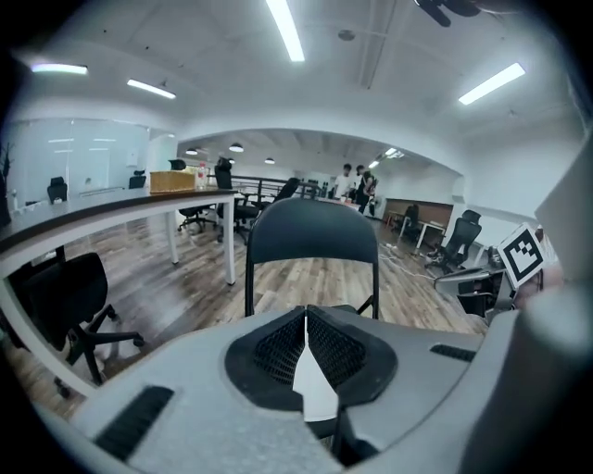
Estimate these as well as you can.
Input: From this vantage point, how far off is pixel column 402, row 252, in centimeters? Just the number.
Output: 257.5
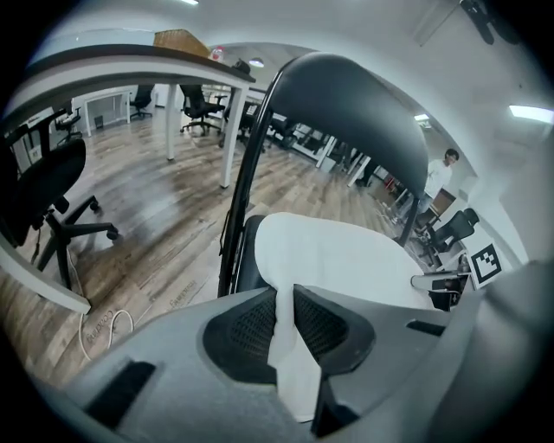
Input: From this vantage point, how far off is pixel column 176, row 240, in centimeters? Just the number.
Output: 54.8
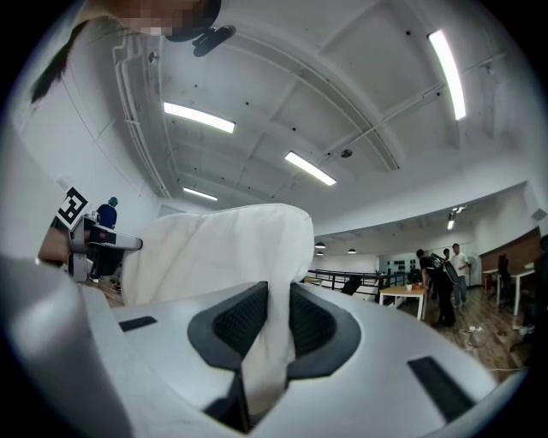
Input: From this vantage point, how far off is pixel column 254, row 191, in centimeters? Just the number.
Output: 504.3
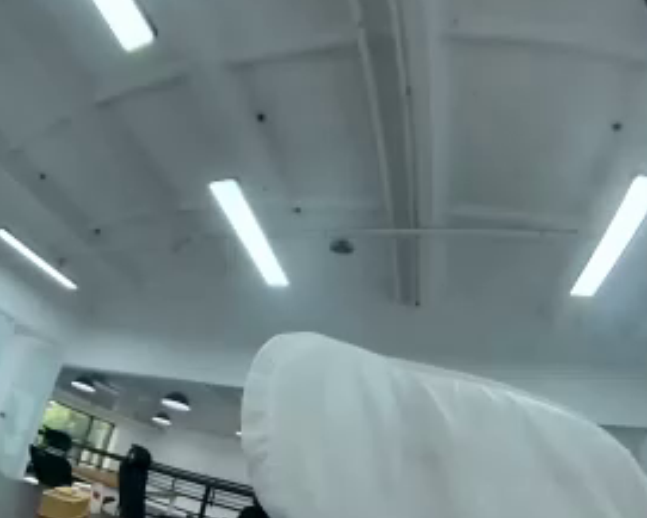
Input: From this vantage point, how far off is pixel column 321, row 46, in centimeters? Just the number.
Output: 232.0
